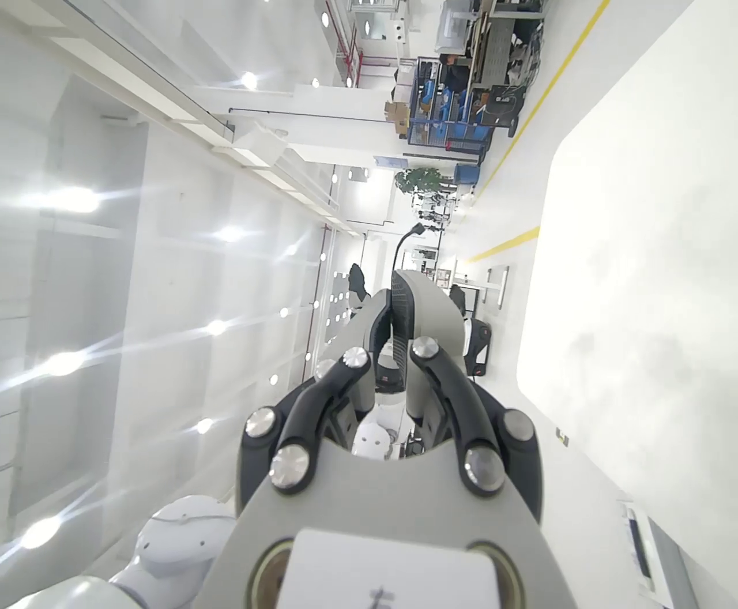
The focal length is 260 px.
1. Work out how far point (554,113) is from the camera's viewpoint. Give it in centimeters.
224.9 centimeters
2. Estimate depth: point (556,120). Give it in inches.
86.1 inches
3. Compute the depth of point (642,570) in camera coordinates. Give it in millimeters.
800 millimeters
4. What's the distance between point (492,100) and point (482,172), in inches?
56.5 inches
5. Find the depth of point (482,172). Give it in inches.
180.7 inches
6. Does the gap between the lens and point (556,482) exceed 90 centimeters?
Yep
